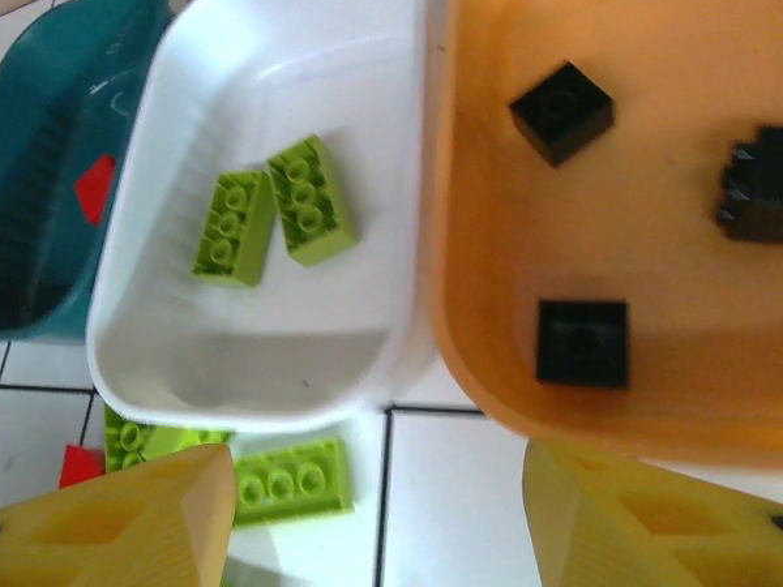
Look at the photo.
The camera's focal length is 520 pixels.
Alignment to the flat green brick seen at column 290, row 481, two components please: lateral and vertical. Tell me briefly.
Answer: You'd go 36 millimetres left and 112 millimetres down.
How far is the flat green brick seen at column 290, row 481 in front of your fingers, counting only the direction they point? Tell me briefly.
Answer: I'd say 98 millimetres.
